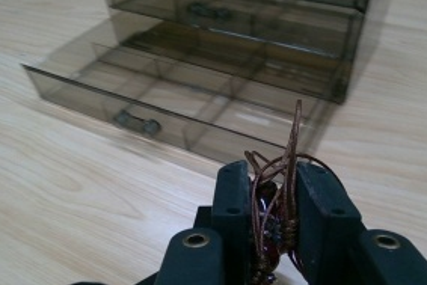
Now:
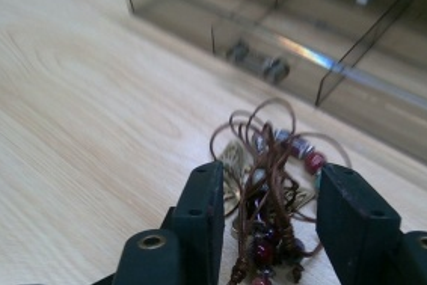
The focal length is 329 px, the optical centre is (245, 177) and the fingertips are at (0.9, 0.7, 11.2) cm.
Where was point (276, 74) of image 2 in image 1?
[150, 131]
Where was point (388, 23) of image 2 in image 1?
[243, 80]
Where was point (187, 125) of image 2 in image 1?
[86, 180]
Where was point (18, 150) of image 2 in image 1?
out of view
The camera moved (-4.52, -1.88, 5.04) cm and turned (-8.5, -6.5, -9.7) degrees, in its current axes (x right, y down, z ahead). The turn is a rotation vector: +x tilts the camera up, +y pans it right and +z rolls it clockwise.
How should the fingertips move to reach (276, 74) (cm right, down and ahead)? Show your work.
Match in image 1: (150, 131)
Lens distortion: small
With the camera's turn undone = (150, 131) rotated by (8.5, 6.5, 9.7) degrees = (200, 69)
Parallax in x = 200 - 276 = -76 px
Pixels from centre = 200 - 245 = -45 px
Depth = (focal length * move right - pixels from centre * move ahead) / parallax = (329 * (-4.52) - (-45) * 5.04) / (-76) = (-1487.08 - (-226.8)) / (-76) = -1260.28 / (-76) = 16.6 cm
Right of the camera = (x - centre x) * depth / focal length = (276 - 245) * 16.6 / 329 = 1.6 cm
Down from the camera = (y - centre y) * depth / focal length = (74 - 177) * 16.6 / 329 = -5.2 cm
Offset = (right, down, depth) - fingertips = (1.6, -5.2, 16.6) - (0.9, 0.7, 11.2) = (0.7, -5.9, 5.4) cm
Between the fingers? no
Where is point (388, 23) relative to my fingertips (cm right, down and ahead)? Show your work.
Match in image 1: (243, 80)
Lens distortion: small
With the camera's turn undone = (243, 80) rotated by (8.5, 6.5, 9.7) degrees = (303, 28)
Parallax in x = 303 - 388 = -85 px
Pixels from centre = 303 - 245 = 58 px
Depth = (focal length * move right - pixels from centre * move ahead) / parallax = (329 * (-4.52) - 58 * 5.04) / (-85) = (-1487.08 - 292.32) / (-85) = -1779.4 / (-85) = 20.9 cm
Right of the camera ~ 9.2 cm
Down from the camera ~ -9.9 cm
Offset = (right, down, depth) - fingertips = (9.2, -9.9, 20.9) - (0.9, 0.7, 11.2) = (8.3, -10.6, 9.7) cm
Between the fingers? no
